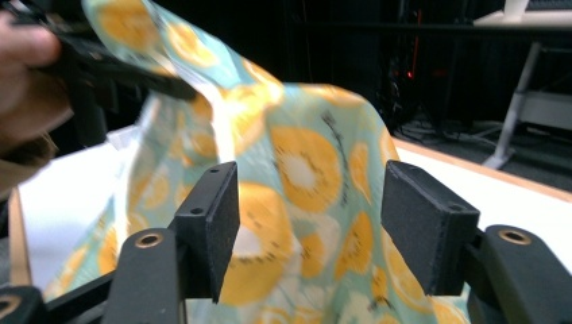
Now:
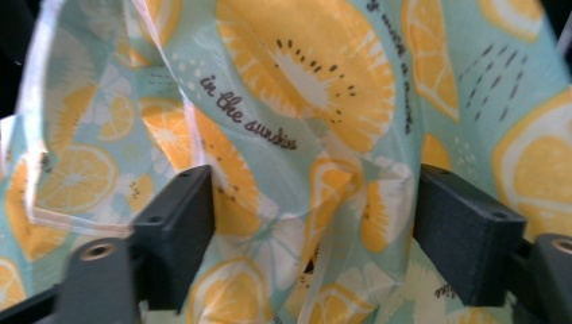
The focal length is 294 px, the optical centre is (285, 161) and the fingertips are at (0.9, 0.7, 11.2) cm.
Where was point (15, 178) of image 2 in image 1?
[107, 240]
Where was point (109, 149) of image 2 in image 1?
[147, 214]
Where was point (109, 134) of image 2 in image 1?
[149, 204]
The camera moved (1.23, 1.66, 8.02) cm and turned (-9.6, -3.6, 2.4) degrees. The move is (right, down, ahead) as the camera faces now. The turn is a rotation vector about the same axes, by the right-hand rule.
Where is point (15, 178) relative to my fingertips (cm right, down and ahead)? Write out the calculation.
In image 1: (107, 240)
Lens distortion: small
Corrected for the turn = (107, 240) rotated by (9.6, 3.6, -2.4) degrees = (139, 194)
Disparity in x = 139 - 15 = 124 px
Pixels from centre = 139 - 285 = -146 px
Depth = (focal length × move right - pixels from centre × move ahead) / disparity = (294 × 1.23 - (-146) × 8.02) / 124 = (361.62 - (-1170.92)) / 124 = 1532.54 / 124 = 12.4 cm
Right of the camera = (x - centre x) × depth / focal length = (15 - 285) × 12.4 / 294 = -11.4 cm
Down from the camera = (y - centre y) × depth / focal length = (178 - 161) × 12.4 / 294 = 0.7 cm
From the fingertips = (right, down, depth) - fingertips = (-11.4, 0.7, 12.4) - (0.9, 0.7, 11.2) = (-12.3, 0.0, 1.2) cm
Is that point where the fingertips would close? no
